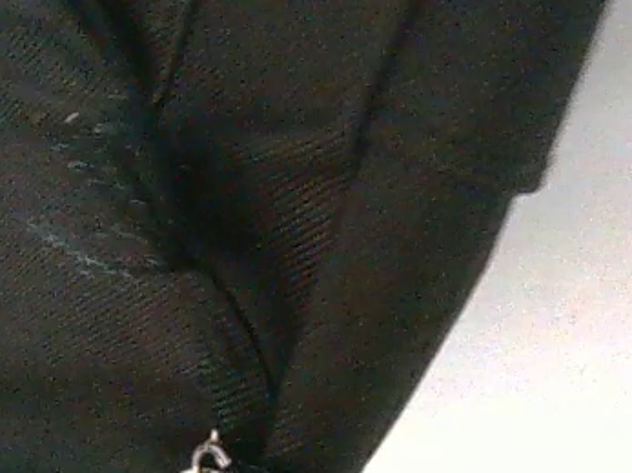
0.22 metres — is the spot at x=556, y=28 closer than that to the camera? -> yes
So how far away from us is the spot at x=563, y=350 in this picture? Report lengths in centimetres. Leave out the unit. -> 15.8
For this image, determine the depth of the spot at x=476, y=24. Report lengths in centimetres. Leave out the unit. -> 14.3
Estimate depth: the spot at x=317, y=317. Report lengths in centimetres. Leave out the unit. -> 13.5
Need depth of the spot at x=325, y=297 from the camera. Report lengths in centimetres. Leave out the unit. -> 13.6
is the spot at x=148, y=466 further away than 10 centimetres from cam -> yes
